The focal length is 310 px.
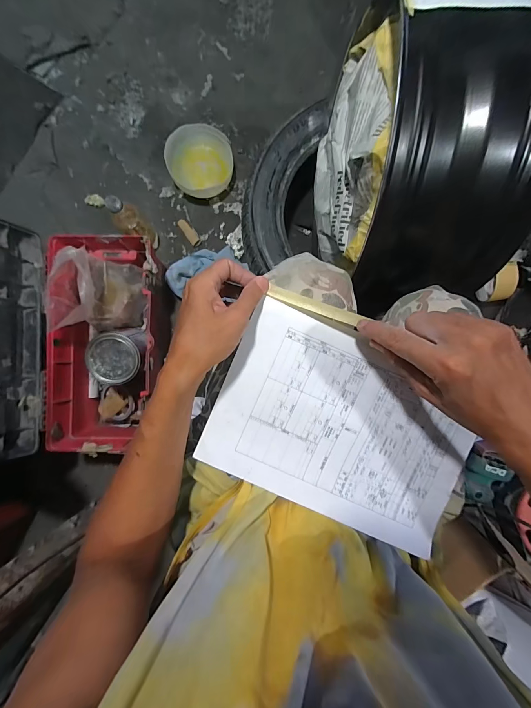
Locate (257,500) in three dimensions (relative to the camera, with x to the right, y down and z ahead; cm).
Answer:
(-0.9, 16.8, 35.2)

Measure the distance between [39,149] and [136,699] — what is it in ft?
3.52

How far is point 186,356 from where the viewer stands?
11.02 inches

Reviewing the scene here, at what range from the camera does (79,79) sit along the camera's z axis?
31.38 inches

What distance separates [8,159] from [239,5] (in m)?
0.71

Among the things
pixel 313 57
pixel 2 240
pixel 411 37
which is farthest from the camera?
pixel 313 57

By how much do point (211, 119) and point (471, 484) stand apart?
108.1 cm

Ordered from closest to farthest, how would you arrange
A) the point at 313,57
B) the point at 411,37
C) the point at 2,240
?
1. the point at 411,37
2. the point at 2,240
3. the point at 313,57

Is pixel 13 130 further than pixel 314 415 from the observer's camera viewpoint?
Yes

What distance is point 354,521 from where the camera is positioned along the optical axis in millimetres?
358

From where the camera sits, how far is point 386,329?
0.897 ft

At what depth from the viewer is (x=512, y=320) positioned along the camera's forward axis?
75.4cm

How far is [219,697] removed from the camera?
0.17 meters

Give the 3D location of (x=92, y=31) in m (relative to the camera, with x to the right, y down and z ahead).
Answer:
(-0.446, -0.833, 0.794)

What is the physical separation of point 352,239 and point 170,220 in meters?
0.54

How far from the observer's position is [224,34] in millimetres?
792

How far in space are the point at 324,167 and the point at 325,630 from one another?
0.61 m

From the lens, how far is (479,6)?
0.30 m

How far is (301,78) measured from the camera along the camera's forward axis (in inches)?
30.17

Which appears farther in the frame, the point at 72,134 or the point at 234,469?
the point at 72,134

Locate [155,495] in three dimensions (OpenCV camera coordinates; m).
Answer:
(-0.110, 0.142, 0.308)

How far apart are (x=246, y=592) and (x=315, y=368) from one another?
21.6 centimetres
